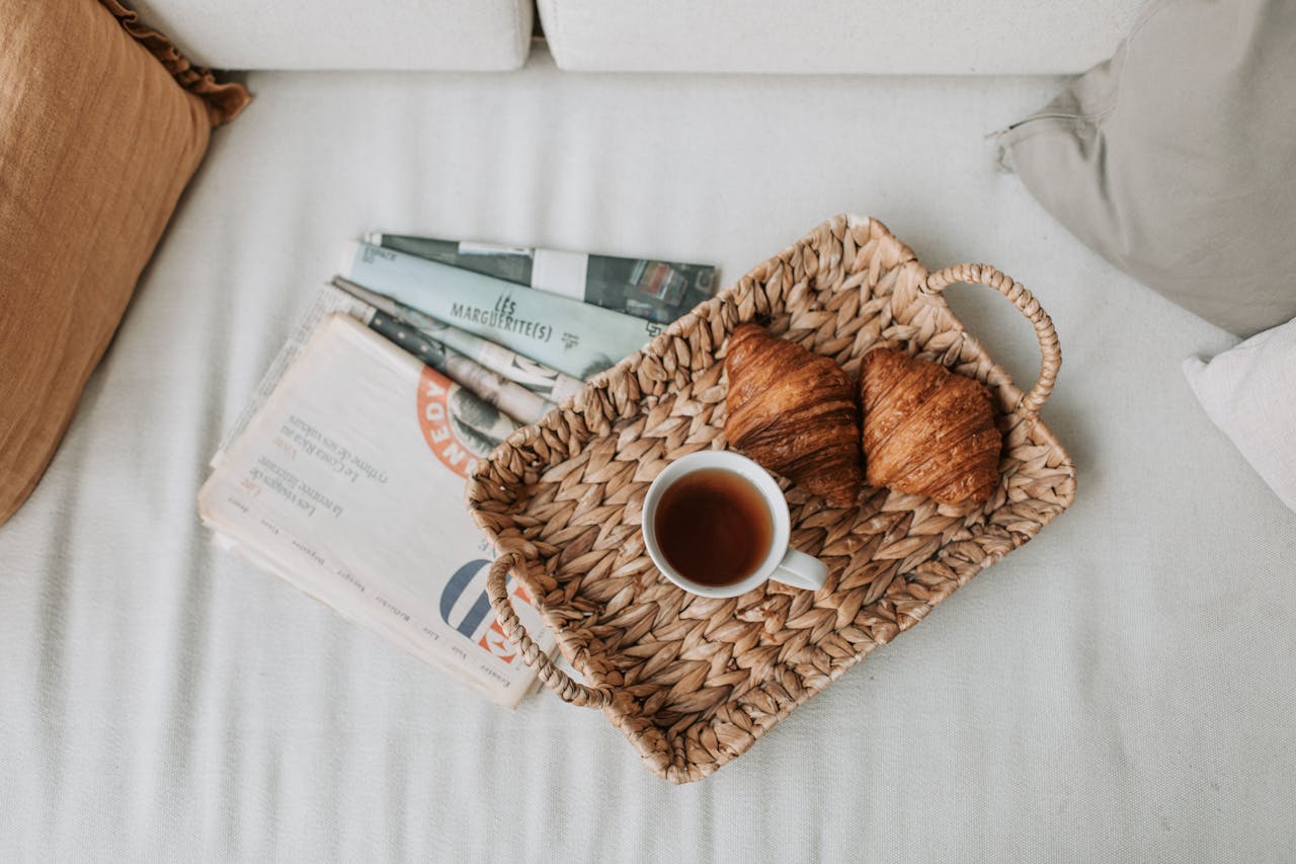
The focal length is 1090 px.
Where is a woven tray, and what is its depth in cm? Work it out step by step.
Location: (862, 548)
Edge pixels: (536, 666), (1038, 304)
Apparent size = √((1038 − 536)² + (666 − 304)²) = 619 px
Real size ≈ 49.6 cm
Depth = focal length × real size / apparent size = 1090 × 49.6 / 619 = 87.3 cm
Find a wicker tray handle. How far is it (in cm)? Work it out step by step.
Location: (1026, 309)
Edge pixels: (967, 264), (1055, 380)
Apparent size = √((1055 − 967)² + (380 − 264)²) = 146 px
Real size ≈ 10.6 cm
Depth = focal length × real size / apparent size = 1090 × 10.6 / 146 = 79.1 cm
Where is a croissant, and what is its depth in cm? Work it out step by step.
Location: (794, 414)
Edge pixels: (734, 331), (855, 501)
Apparent size = √((855 − 734)² + (501 − 331)²) = 209 px
Real size ≈ 16.0 cm
Depth = focal length × real size / apparent size = 1090 × 16.0 / 209 = 83.4 cm
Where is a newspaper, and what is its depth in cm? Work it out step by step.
Location: (374, 503)
Edge pixels: (288, 371), (505, 702)
Apparent size = √((505 − 288)² + (702 − 371)²) = 396 px
Real size ≈ 33.6 cm
Depth = focal length × real size / apparent size = 1090 × 33.6 / 396 = 92.5 cm
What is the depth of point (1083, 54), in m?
0.954
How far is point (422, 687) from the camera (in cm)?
91.1
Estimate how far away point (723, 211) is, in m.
0.989
